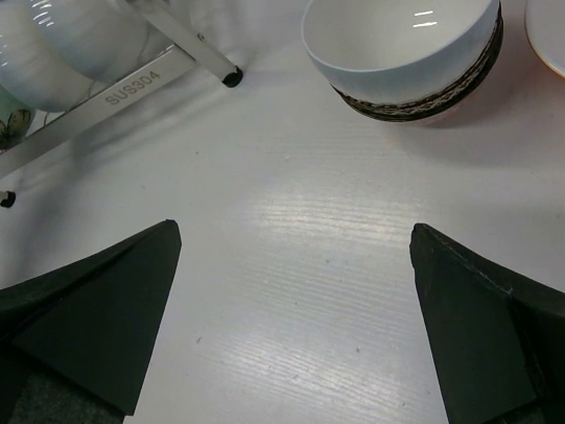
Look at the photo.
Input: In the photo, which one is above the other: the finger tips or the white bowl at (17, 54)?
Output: In the photo, the white bowl at (17, 54) is above the finger tips.
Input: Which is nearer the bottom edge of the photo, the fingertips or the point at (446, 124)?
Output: The fingertips are closer to the bottom edge than the point at (446, 124).
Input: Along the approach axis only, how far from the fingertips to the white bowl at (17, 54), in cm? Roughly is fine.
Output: Roughly 26 centimeters ahead of the tips.
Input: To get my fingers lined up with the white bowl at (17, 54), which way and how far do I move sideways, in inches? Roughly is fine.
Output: 11 inches left.
